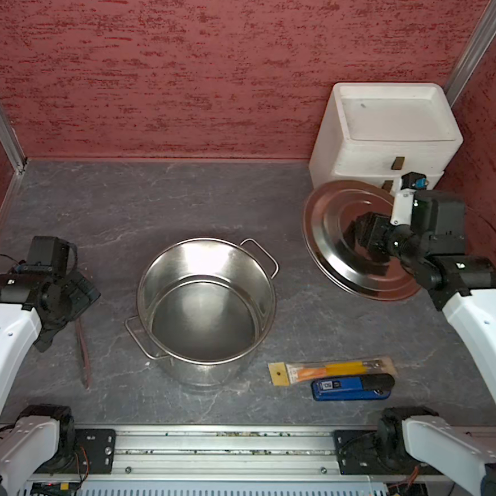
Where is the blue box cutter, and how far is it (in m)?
(362, 386), 0.787 m
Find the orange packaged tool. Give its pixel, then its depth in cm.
(282, 375), 83.5 cm
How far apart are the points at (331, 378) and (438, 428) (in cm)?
22.7
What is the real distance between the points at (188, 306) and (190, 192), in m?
0.341
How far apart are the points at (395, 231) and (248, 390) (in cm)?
42.9
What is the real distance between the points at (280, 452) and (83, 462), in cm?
36.4
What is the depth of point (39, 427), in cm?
61.2
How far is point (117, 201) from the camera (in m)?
1.139
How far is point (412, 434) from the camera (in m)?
0.628
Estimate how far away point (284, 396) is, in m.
0.821
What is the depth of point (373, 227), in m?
0.697
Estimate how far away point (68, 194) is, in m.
1.155
